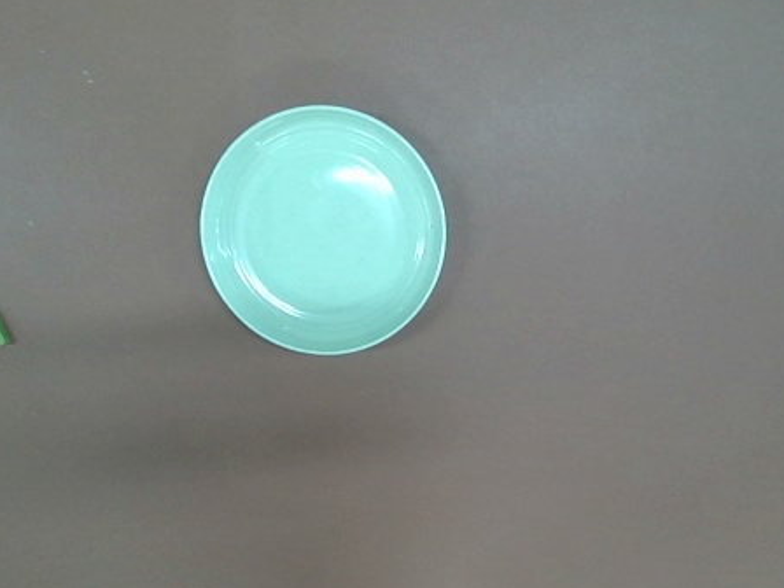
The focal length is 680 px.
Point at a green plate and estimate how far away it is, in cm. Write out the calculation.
Pixel: (321, 223)
Edges: (234, 141), (410, 317)
Size in the image = sqrt((410 - 234)^2 + (317 - 141)^2) = 249 px
True size: about 19.7 cm
Distance = focal length * true size / size in the image = 680 * 19.7 / 249 = 53.8 cm
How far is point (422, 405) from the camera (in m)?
0.611
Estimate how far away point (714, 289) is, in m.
0.589
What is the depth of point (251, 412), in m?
0.610
